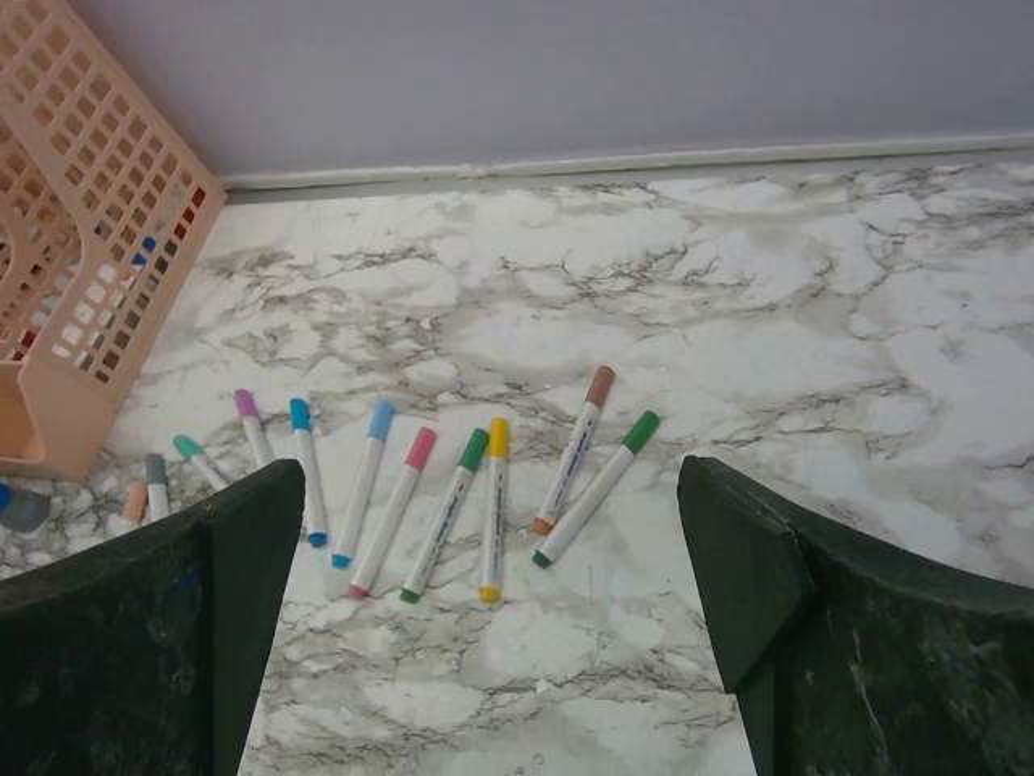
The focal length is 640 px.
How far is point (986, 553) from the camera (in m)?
0.34
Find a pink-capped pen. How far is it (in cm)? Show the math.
Location: (372, 558)
Opposite edges: (355, 595), (430, 430)
Size in pixels = sqrt((430 - 355)^2 + (595 - 430)^2) = 181 px
Actual size ≈ 12.0 cm
Distance = focal length * actual size / size in pixels = 640 * 12.0 / 181 = 42.4 cm
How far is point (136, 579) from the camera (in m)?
0.08
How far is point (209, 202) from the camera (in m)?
0.64
